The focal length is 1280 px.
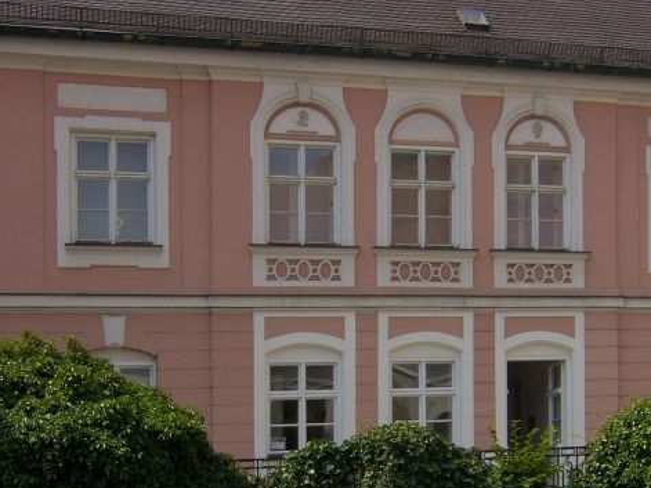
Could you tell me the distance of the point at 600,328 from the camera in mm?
18871

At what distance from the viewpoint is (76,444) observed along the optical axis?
37.2 feet

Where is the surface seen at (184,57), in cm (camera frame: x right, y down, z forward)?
(-191, -252, 1710)

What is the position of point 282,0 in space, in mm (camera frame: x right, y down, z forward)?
(-626, -3556, 18496)

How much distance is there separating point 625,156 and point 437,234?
319 centimetres

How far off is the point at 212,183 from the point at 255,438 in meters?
3.52

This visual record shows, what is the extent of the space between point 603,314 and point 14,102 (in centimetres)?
895

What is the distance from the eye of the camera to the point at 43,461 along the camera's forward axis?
1126 centimetres

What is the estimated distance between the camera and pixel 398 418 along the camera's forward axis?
18.1m

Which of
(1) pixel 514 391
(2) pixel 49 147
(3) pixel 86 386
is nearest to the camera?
(3) pixel 86 386

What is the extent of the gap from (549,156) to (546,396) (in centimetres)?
357

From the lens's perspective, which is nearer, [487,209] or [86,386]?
[86,386]

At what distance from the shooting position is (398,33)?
711 inches

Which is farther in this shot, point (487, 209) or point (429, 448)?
point (487, 209)

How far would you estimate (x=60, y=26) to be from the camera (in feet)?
54.1

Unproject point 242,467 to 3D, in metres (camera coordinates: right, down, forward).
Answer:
(-0.90, 2.42, 13.89)

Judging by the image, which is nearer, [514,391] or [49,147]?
[49,147]

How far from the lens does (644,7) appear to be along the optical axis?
20.9 m

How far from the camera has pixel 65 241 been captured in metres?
16.8

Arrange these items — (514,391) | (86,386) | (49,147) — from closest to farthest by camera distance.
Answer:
(86,386) < (49,147) < (514,391)

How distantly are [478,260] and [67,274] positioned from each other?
230 inches

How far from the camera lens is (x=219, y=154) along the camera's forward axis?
17.4 meters

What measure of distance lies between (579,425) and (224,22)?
7.69 metres
